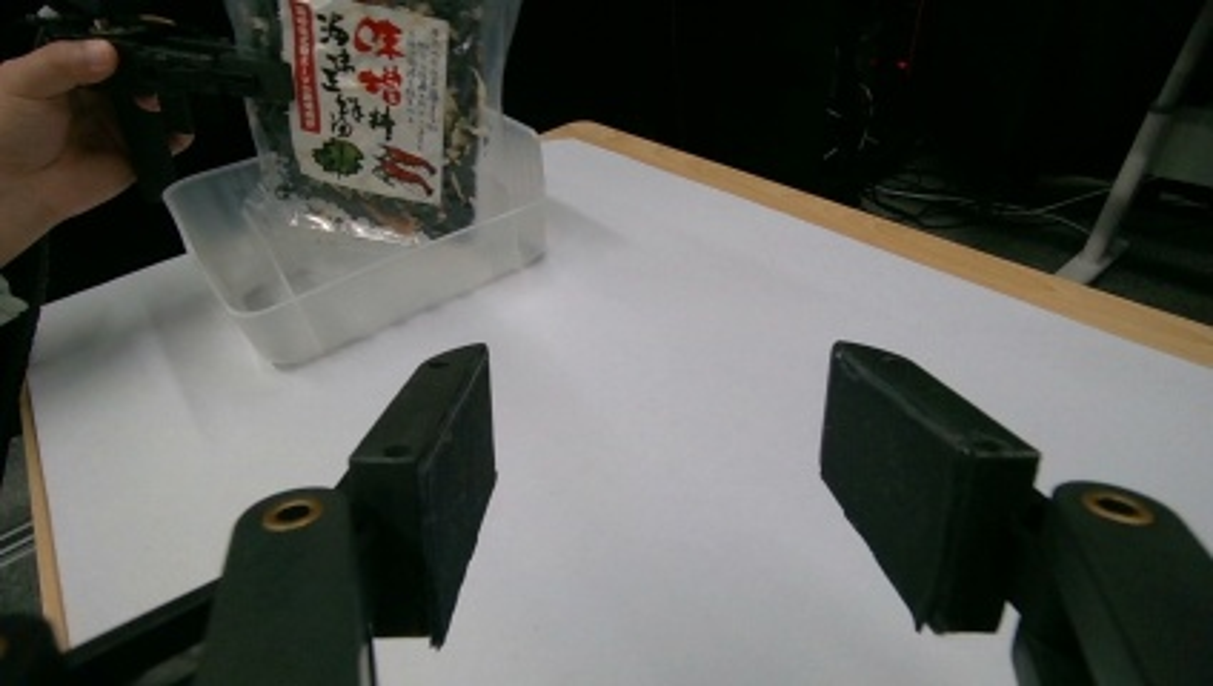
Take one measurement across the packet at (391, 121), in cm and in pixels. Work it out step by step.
Real size ≈ 16.3 cm
Endpoints: (250, 121), (499, 121)
Size in pixels = 499 − 250 = 249 px
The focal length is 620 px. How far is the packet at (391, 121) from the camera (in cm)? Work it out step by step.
Distance = focal length × real size ÷ size in pixels = 620 × 16.3 ÷ 249 = 40.6 cm
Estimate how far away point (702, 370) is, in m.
0.366
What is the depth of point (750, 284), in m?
0.428
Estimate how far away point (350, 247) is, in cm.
49.6
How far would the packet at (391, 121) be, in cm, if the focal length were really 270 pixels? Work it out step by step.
Distance = focal length × real size ÷ size in pixels = 270 × 16.3 ÷ 249 = 17.7 cm
